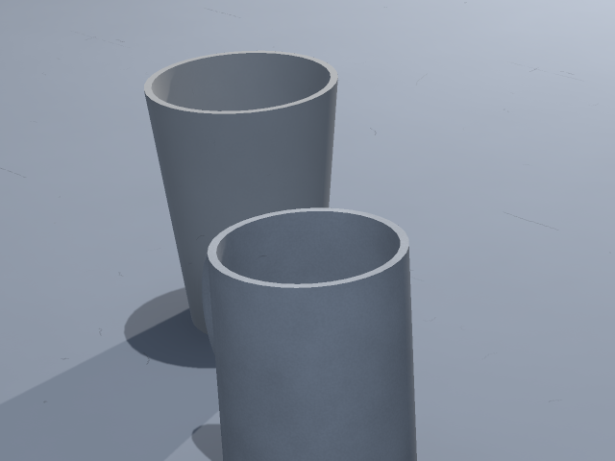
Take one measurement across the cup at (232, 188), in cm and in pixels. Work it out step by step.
Physical size ~ 6.7 cm
Edge pixels: (167, 202), (331, 168)
Size in the image = sqrt((331 - 167)**2 + (202 - 168)**2) = 167 px
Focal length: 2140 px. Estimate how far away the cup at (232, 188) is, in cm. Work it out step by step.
Depth = focal length * physical size / size in the image = 2140 * 6.7 / 167 = 85.9 cm
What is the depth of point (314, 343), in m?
0.696
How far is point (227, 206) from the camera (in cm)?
83.9
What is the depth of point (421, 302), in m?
0.896
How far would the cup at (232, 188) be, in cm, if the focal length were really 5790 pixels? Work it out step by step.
Depth = focal length * physical size / size in the image = 5790 * 6.7 / 167 = 232.3 cm
